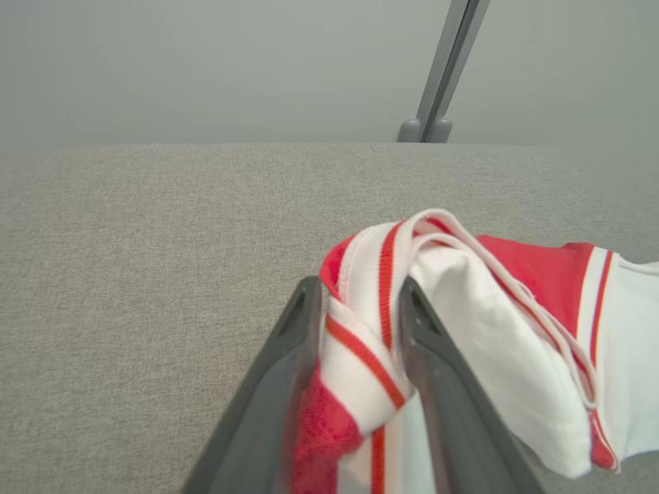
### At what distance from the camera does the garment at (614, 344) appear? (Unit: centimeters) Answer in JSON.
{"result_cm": 17.4}

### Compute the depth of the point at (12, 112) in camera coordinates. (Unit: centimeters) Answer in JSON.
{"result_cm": 52.8}

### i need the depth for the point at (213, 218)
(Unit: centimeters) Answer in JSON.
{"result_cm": 27.1}

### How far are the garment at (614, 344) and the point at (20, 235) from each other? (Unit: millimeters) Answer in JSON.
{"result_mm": 397}

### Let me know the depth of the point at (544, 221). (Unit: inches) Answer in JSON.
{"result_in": 11.5}

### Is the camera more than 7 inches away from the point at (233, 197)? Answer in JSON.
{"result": true}

